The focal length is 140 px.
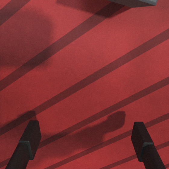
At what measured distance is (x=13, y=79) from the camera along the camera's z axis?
0.13 m

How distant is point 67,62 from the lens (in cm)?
12.6

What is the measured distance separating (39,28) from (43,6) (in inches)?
0.62

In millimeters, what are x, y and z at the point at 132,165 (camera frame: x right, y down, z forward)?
(63, 108, 190)

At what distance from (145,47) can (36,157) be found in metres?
0.18

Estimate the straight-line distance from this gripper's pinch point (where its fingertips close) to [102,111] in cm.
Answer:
2.9

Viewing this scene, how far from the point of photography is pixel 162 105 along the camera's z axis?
14.6cm

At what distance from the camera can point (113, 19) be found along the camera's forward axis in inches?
4.34

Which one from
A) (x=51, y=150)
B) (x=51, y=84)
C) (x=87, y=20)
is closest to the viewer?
(x=87, y=20)

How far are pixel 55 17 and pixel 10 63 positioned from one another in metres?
0.06

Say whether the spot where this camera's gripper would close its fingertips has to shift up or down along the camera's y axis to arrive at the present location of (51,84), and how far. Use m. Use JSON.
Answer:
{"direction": "up", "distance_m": 0.042}

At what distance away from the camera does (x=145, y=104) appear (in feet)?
0.48

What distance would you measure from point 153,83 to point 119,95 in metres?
0.03

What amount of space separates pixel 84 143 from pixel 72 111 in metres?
0.05

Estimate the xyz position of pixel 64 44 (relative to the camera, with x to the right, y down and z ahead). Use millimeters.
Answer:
(-17, -33, 119)

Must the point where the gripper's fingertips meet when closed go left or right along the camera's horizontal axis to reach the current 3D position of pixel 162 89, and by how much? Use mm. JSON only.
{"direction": "right", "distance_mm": 73}

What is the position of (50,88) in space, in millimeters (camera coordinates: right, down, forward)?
(-33, 4, 137)

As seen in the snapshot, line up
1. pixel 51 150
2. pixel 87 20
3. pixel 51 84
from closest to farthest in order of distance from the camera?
1. pixel 87 20
2. pixel 51 84
3. pixel 51 150

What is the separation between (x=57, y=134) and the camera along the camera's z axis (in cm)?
16.4

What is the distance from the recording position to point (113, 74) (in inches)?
5.15

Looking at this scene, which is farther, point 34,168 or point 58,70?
point 34,168

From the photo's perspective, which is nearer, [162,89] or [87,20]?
[87,20]

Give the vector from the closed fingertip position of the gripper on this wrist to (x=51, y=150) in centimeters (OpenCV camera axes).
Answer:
(-4.2, 3.9, 4.4)

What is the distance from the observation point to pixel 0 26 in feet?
0.37

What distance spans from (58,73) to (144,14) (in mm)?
84

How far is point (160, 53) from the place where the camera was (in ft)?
0.40
